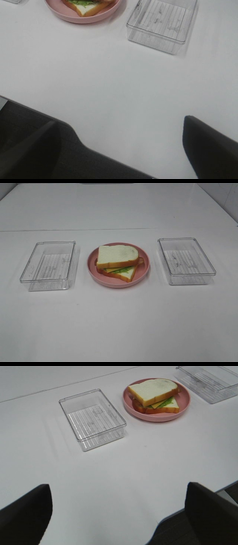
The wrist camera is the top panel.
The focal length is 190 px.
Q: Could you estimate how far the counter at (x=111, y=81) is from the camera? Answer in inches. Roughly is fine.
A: Looks like 15 in.
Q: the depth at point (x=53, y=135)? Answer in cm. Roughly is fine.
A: About 11 cm from the camera.
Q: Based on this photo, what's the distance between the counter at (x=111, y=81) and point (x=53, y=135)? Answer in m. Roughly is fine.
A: Roughly 0.28 m.
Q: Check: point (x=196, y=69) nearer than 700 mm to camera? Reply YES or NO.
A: YES
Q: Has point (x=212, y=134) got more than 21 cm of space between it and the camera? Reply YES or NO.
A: NO
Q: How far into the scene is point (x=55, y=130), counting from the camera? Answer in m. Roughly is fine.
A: The depth is 0.11 m.
